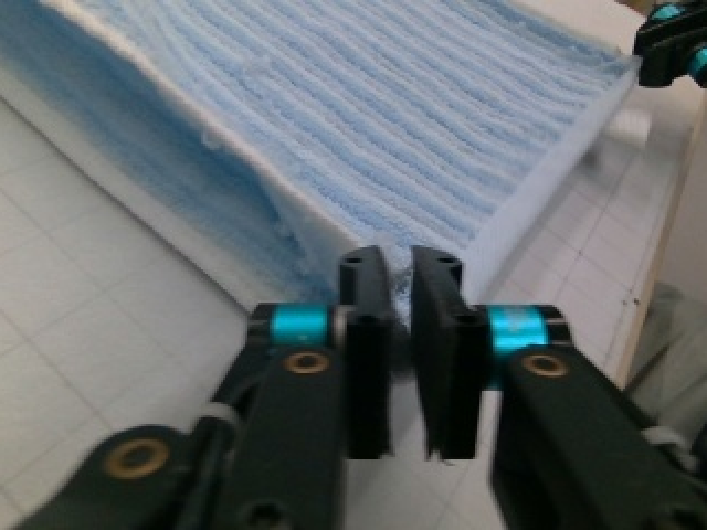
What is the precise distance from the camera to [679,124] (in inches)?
12.51

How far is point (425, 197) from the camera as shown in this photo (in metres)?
0.174

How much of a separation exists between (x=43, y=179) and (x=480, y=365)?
0.127m

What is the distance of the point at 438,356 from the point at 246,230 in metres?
0.077

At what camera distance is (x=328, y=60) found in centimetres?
21.0

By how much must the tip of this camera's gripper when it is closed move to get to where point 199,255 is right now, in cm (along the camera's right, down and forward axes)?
(-5.2, -1.0, 2.0)

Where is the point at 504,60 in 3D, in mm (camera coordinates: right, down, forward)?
(80, -108, 252)

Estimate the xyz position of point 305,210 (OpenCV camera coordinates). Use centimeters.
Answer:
(-1.2, -1.4, 12.5)

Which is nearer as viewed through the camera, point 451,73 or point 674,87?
point 451,73

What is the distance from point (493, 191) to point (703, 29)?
0.156 metres

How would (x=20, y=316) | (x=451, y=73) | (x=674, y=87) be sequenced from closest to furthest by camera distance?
(x=20, y=316) → (x=451, y=73) → (x=674, y=87)

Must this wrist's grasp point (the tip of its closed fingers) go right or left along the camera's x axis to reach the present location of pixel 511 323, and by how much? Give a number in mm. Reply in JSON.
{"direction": "right", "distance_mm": 18}

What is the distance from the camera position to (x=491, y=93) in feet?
0.755

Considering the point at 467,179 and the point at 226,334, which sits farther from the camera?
the point at 467,179

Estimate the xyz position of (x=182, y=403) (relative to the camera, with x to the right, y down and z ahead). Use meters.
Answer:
(-0.039, 0.031, 0.108)

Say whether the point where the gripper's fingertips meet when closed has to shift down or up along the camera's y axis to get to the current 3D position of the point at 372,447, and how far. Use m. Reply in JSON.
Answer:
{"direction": "down", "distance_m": 0.023}

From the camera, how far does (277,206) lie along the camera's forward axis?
0.128 meters

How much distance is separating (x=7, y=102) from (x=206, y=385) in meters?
0.111

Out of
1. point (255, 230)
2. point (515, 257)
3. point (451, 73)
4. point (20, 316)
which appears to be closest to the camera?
point (20, 316)

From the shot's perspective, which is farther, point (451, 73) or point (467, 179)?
point (451, 73)

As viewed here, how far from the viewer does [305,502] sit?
4.7 centimetres

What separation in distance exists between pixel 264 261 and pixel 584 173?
17.9cm

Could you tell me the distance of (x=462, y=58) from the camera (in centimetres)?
24.4

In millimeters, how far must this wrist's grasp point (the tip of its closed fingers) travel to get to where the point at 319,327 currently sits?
35

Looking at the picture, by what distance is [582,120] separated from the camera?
0.227 metres

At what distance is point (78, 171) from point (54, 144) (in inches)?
0.51

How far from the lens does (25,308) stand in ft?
0.360
